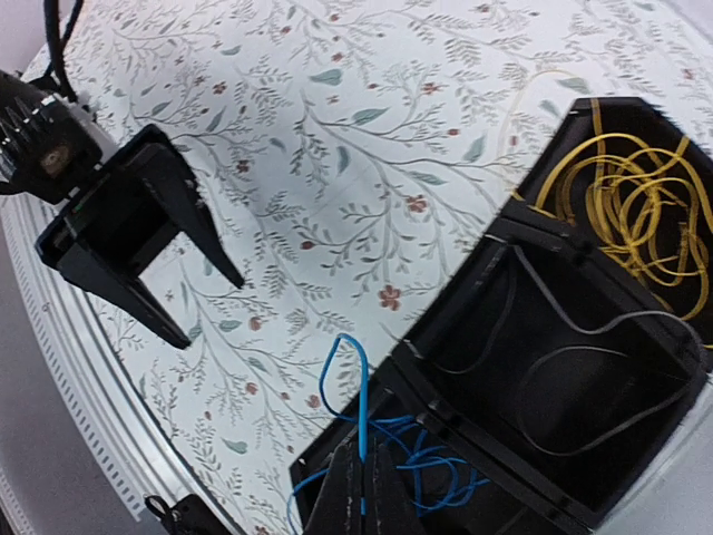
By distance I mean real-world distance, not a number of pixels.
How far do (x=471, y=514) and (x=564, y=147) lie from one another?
11.31 inches

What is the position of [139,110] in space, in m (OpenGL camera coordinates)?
(-0.263, 0.186, -0.381)

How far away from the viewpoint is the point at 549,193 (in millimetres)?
237

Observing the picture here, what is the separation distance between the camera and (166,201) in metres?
0.171

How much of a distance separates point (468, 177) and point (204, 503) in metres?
0.384

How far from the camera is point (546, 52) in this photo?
28.0 centimetres

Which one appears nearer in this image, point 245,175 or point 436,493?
point 436,493

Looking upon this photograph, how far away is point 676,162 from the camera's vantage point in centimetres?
18.8

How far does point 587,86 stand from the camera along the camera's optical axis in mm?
269

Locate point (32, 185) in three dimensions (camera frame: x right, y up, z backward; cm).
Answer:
(-12.6, 3.1, -10.7)

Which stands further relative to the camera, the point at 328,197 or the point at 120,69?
the point at 120,69

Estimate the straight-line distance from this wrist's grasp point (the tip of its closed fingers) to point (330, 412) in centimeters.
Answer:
20.7

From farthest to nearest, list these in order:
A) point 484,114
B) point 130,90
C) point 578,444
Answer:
point 130,90, point 484,114, point 578,444

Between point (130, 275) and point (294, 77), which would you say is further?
point (294, 77)

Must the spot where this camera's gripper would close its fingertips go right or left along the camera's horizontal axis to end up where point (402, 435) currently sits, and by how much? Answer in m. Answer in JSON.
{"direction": "right", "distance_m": 0.031}

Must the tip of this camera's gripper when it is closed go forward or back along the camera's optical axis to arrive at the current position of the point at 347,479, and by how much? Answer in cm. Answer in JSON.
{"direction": "back", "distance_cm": 1.9}

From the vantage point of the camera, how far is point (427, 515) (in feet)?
0.822

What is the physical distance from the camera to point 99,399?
0.346m

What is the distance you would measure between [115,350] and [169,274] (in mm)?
115

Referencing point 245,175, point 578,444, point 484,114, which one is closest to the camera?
point 578,444

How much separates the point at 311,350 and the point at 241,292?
80 mm

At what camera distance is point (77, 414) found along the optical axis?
13.91 inches

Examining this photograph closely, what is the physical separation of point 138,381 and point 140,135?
0.271m

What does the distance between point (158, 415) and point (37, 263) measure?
299 mm

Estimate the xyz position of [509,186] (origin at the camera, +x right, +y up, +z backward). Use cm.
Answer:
(11.8, 6.1, -27.6)

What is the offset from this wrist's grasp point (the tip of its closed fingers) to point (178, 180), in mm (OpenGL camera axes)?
(-92, 95, -82)

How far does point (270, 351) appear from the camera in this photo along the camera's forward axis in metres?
0.306
